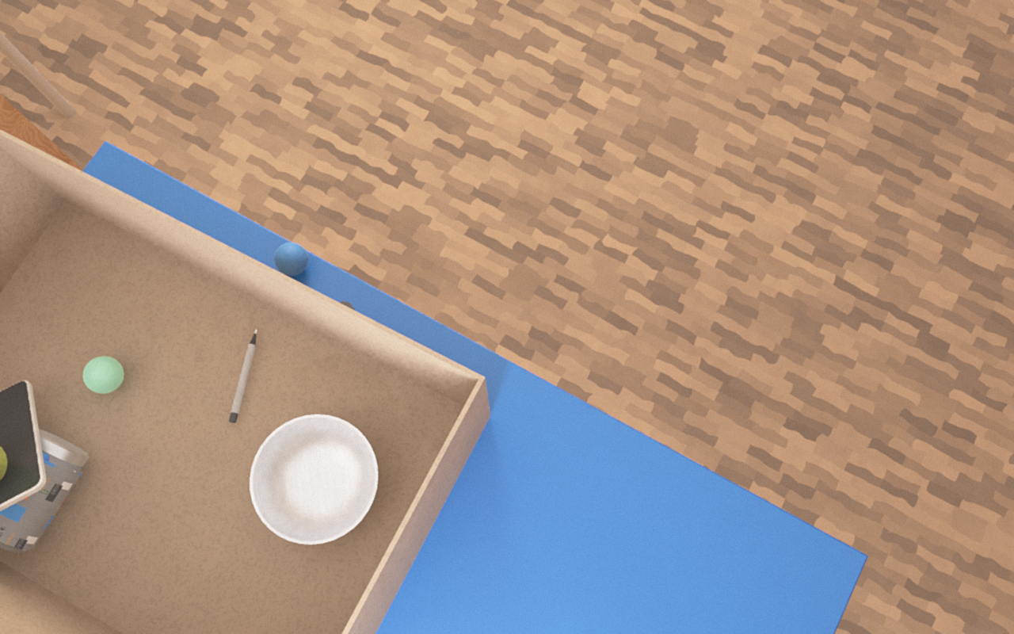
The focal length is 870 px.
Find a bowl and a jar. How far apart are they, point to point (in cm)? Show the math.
Bowl: pixel (314, 479), depth: about 99.1 cm
Jar: pixel (45, 502), depth: about 93.7 cm
Gap in the image plane: about 27.6 cm
Depth gap = 99.1 - 93.7 = 5.4 cm
Total distance = sqrt(gap in the image plane^2 + depth gap^2) = sqrt(27.6^2 + 5.4^2) = 28.1 cm
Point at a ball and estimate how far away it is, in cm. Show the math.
Position in the image: (103, 374)
Edge pixels: (89, 388), (117, 361)
Span in the image = sqrt((117 - 89)^2 + (388 - 361)^2) = 39 px
Actual span: about 4.2 cm
Distance from the camera = focal length * actual span / span in the image = 870 * 4.2 / 39 = 93.7 cm
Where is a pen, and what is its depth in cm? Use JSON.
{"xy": [243, 380], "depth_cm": 101.8}
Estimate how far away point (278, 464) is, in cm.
98.6
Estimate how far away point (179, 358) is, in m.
1.034
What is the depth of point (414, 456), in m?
1.001
